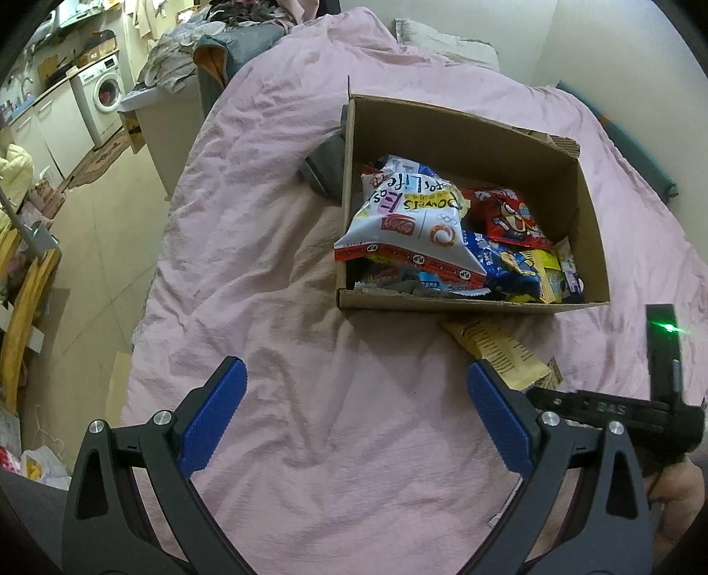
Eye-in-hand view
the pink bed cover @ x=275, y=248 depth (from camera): 28.1 centimetres
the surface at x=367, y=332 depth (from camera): 24.5 centimetres
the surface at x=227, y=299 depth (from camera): 23.6 centimetres
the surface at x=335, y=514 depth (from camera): 15.1 centimetres
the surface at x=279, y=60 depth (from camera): 38.2 centimetres
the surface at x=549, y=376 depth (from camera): 22.7 centimetres
